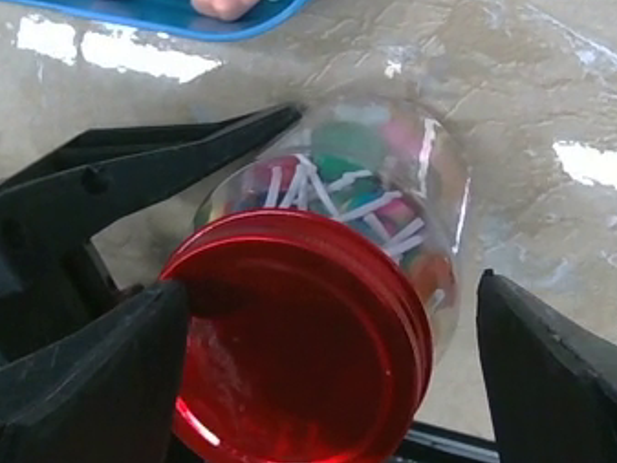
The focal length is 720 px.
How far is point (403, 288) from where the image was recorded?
0.514 feet

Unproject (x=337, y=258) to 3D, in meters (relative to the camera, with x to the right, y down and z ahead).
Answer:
(0.006, 0.006, 0.148)

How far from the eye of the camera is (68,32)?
271 millimetres

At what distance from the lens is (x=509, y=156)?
0.257 meters

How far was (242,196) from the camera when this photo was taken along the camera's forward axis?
18.3cm

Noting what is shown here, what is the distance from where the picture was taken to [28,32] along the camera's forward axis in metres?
0.274

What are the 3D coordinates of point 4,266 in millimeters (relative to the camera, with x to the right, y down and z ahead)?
(-75, 8, 180)

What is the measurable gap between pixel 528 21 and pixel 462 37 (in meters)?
0.023

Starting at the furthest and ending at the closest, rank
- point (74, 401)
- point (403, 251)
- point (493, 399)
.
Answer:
point (403, 251), point (493, 399), point (74, 401)

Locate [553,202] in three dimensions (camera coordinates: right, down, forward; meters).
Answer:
(0.090, -0.011, 0.261)

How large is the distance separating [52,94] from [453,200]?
16.1cm

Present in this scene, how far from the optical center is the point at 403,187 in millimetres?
191

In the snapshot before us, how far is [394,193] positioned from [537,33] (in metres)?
0.097

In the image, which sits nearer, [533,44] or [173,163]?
[173,163]

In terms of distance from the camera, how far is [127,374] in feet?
0.352

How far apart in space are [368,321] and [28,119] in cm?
19.6

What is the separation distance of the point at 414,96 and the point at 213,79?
7.5 cm

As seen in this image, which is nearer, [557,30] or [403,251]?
[403,251]

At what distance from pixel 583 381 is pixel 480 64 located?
0.567 feet

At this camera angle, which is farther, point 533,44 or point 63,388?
point 533,44

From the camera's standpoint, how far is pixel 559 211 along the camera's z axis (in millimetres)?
262

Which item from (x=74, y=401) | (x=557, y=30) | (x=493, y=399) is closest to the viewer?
(x=74, y=401)

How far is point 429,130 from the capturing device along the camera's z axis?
24.6 centimetres
